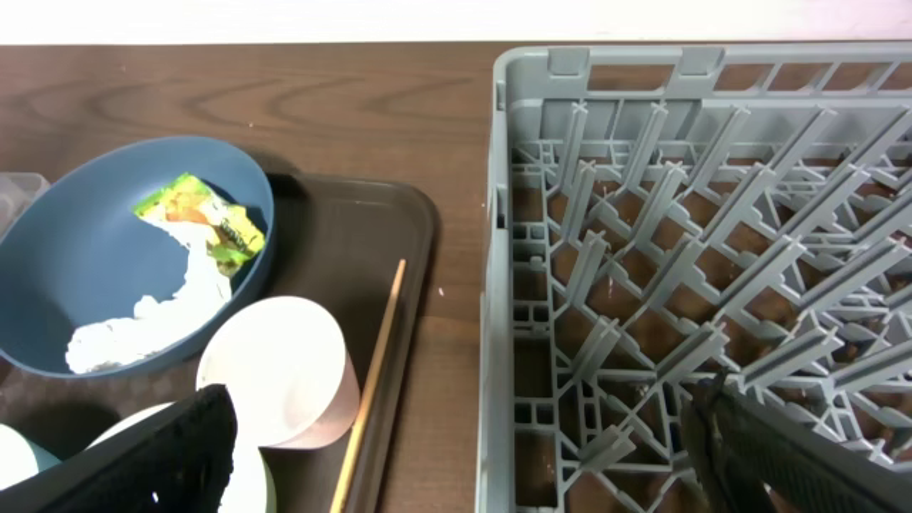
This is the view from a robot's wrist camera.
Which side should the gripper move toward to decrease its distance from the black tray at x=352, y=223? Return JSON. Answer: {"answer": "left"}
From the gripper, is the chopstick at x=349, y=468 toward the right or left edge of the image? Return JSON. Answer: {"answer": "left"}
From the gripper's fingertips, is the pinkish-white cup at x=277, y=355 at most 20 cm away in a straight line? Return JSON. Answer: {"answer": true}
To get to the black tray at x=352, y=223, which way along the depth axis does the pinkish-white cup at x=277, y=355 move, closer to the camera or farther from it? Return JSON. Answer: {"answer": "farther"}
